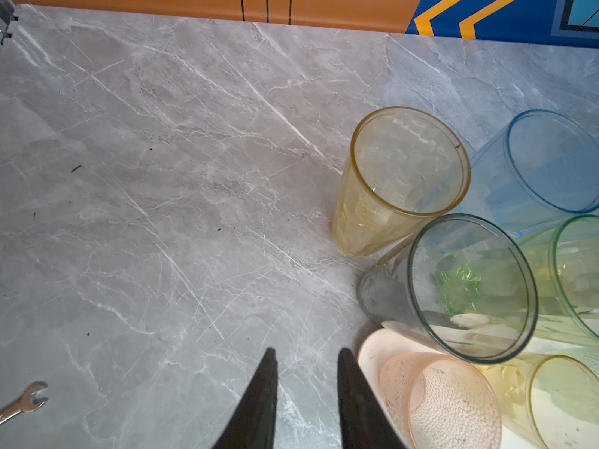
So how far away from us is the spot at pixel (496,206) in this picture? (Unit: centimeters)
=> About 20.2 centimeters.
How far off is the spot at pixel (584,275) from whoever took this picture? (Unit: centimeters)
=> Close to 19.6 centimeters.
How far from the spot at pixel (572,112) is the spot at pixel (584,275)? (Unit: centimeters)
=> It comes to 35.2 centimeters.
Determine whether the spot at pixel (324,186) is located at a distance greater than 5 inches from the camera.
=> Yes.
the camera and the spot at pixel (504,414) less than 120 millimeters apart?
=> No.
